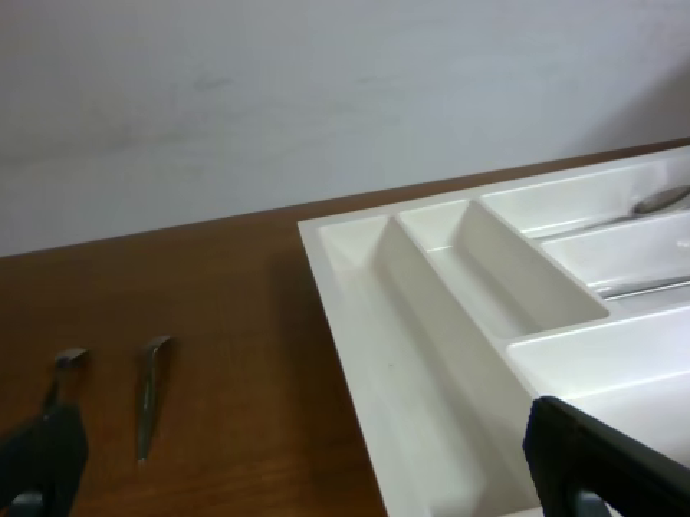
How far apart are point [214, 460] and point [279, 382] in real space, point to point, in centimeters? around 7.2 cm
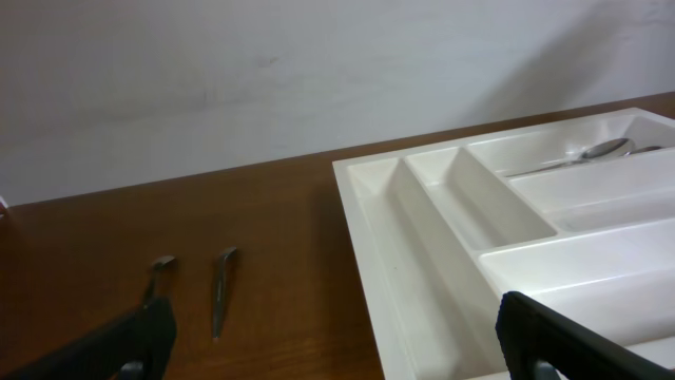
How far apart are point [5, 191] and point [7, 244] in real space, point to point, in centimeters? around 14.8 cm
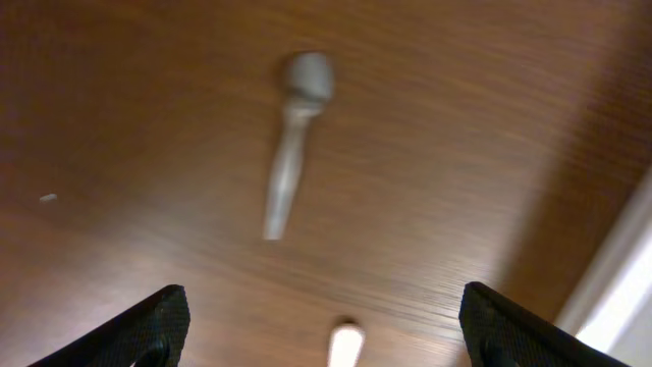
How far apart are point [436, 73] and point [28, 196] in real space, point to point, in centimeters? around 32.3 cm
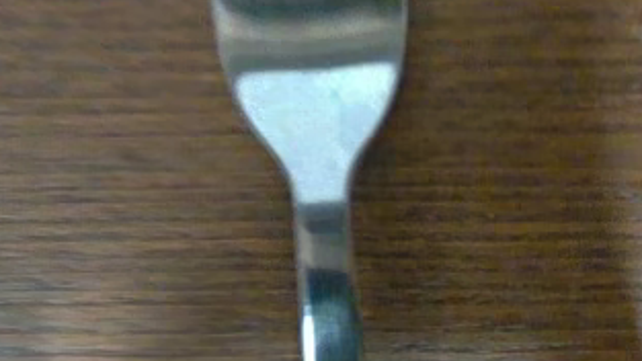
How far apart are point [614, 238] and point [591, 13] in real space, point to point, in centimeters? around 3.2 cm
